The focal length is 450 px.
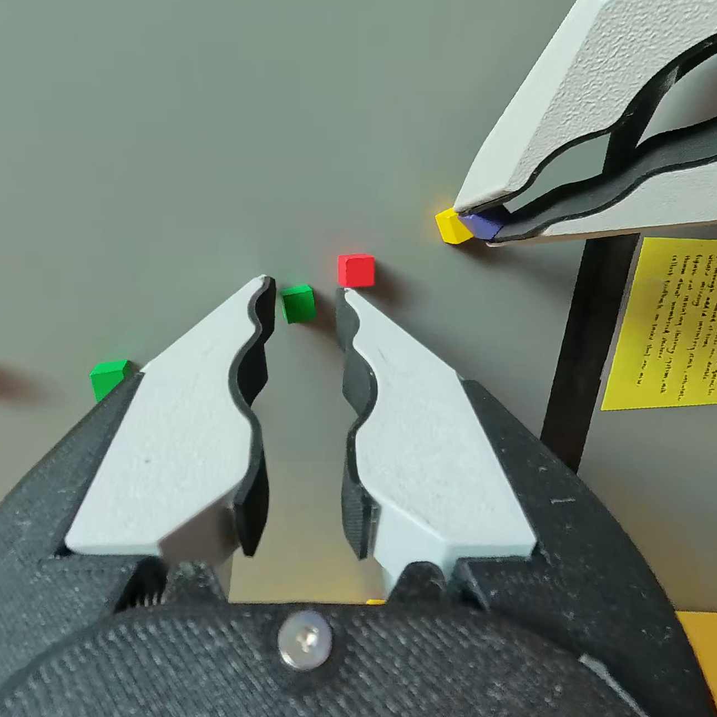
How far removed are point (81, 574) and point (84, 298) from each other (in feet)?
0.339

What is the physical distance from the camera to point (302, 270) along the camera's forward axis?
0.503 feet

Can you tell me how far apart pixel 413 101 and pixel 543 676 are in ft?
0.498

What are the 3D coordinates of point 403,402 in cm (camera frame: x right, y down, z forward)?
(0.8, 0.8, 9.1)

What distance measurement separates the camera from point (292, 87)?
13.3 cm

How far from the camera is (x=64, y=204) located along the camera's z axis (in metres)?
0.123

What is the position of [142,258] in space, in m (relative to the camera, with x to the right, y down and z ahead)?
(-0.070, -0.033, 0.135)

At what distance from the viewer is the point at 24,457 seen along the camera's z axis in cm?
14.4

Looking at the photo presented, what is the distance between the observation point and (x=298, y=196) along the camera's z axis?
144 millimetres

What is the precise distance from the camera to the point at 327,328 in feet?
0.536

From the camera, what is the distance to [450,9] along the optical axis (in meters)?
0.140

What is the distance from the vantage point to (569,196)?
12.8 cm

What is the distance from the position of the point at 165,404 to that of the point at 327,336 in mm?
86

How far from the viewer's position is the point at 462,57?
146 millimetres

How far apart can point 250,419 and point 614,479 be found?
0.213 meters

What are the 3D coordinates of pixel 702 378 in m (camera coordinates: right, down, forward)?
(0.159, 0.007, 0.230)
